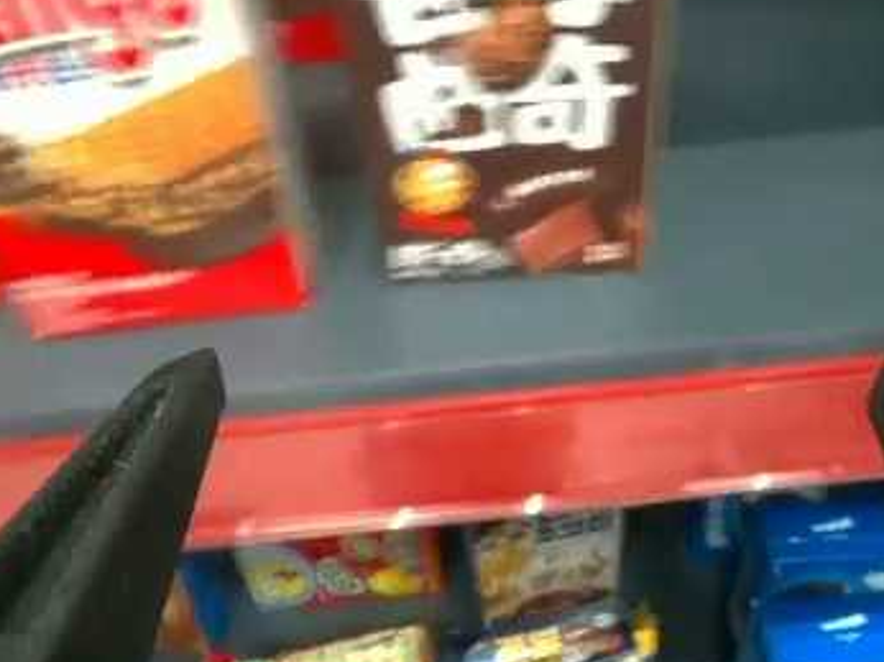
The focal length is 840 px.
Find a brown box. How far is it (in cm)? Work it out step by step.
Pixel: (507, 65)
Edges: (358, 118), (660, 118)
Span in the image = 660 - 358 = 302 px
Actual span: about 9.0 cm
Depth = focal length * actual span / span in the image = 840 * 9.0 / 302 = 25.0 cm
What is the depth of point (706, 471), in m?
0.266
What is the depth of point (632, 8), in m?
0.227
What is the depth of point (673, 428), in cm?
26.2
